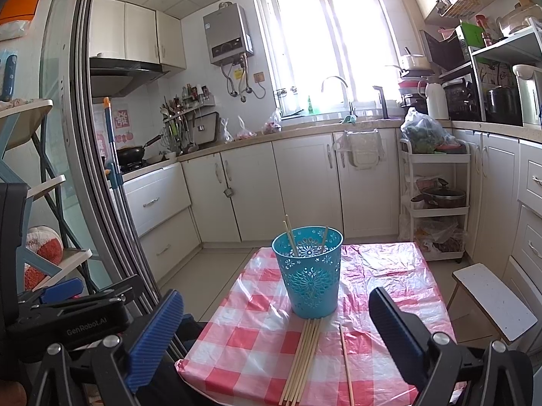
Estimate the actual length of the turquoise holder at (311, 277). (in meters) 0.192
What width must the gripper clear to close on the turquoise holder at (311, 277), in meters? 0.108
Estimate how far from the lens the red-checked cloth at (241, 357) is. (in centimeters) 37.8
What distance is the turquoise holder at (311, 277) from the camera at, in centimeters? 39.7
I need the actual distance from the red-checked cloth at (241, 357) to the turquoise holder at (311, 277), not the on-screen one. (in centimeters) 19.7
